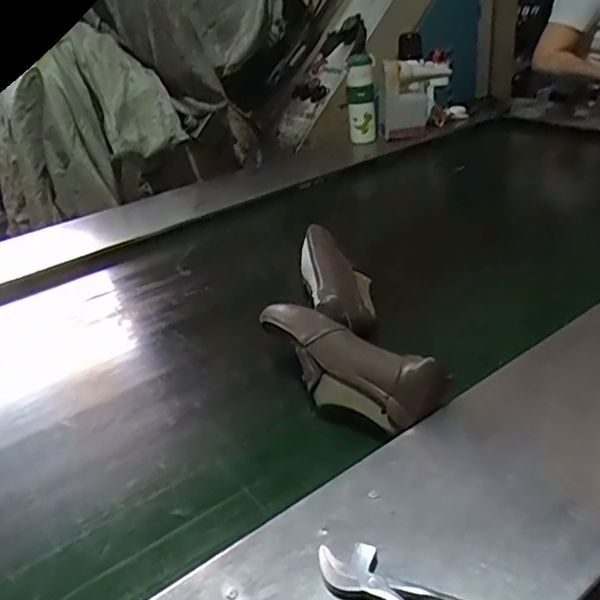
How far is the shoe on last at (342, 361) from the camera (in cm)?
71.1
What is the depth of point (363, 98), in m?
1.478
